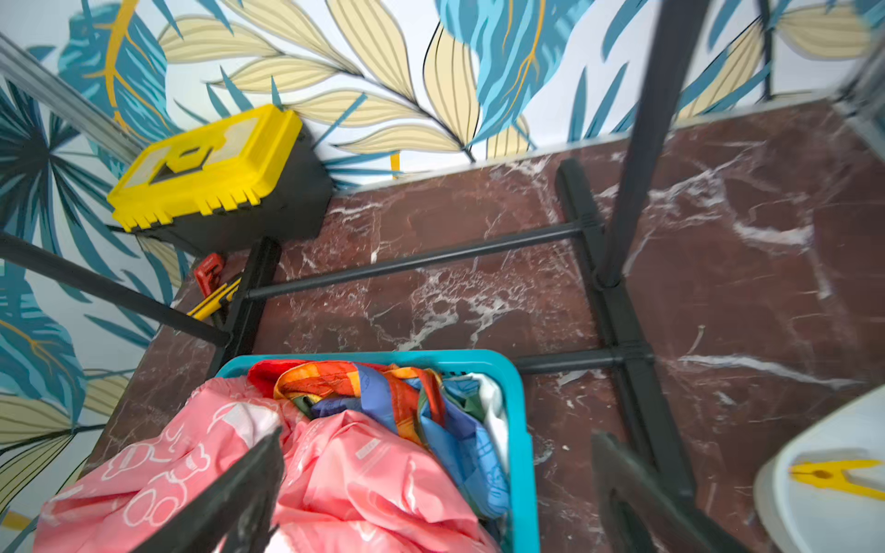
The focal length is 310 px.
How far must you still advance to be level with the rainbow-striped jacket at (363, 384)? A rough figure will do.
Around 5 inches.
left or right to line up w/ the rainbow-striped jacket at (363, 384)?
Left.
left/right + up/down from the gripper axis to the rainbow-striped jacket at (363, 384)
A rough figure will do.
2 inches left / 4 inches down.
